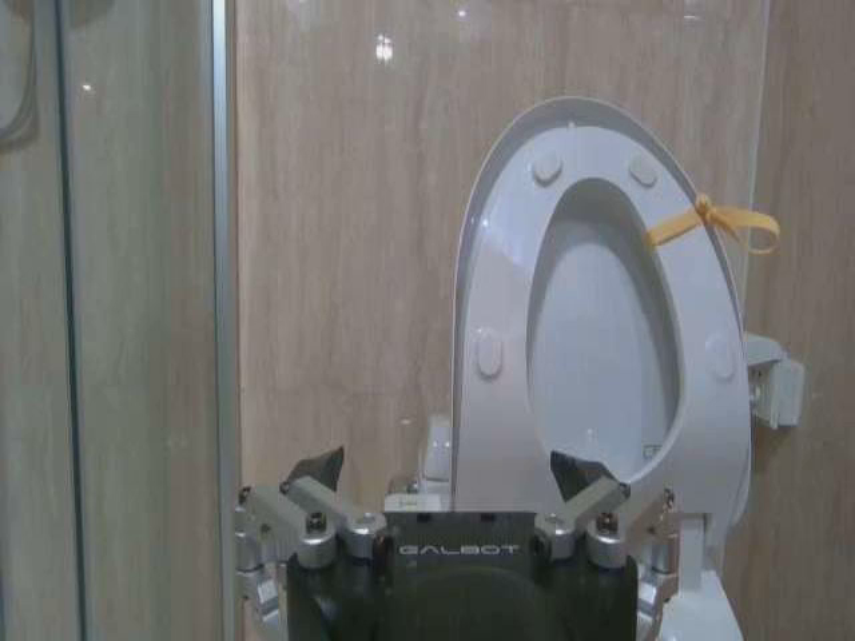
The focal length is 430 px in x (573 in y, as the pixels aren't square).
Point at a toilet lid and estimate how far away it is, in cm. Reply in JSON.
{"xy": [597, 341], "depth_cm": 59.4}
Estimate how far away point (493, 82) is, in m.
0.831
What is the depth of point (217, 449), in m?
0.819
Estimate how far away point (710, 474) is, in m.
0.528
